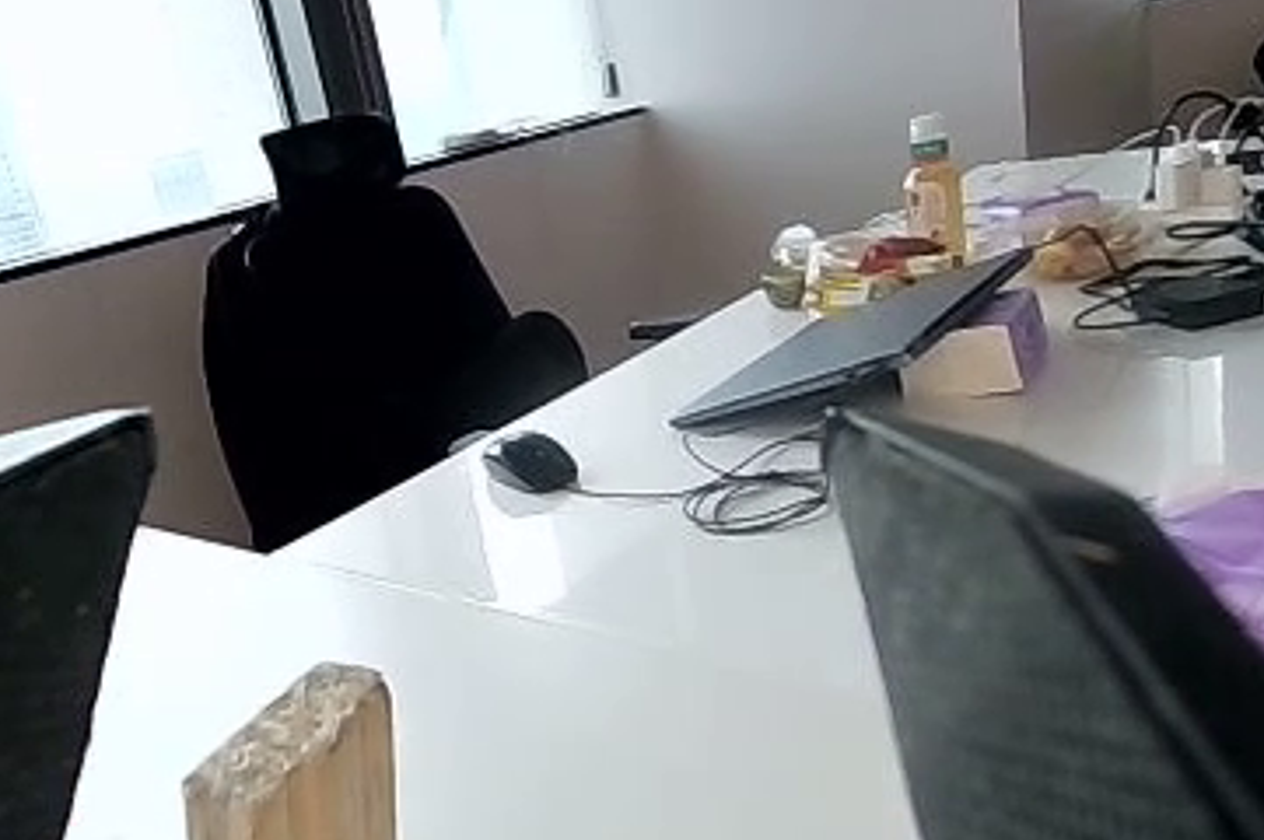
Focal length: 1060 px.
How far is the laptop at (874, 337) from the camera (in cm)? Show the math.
Real size: about 34.3 cm
Edge pixels: (682, 430), (1023, 267)
Apparent size = sqrt((1023 - 682)^2 + (430 - 267)^2) = 378 px
Depth = focal length * real size / apparent size = 1060 * 34.3 / 378 = 96.2 cm
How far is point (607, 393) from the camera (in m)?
1.10
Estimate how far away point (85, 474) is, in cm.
8.7
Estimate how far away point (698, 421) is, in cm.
94.1
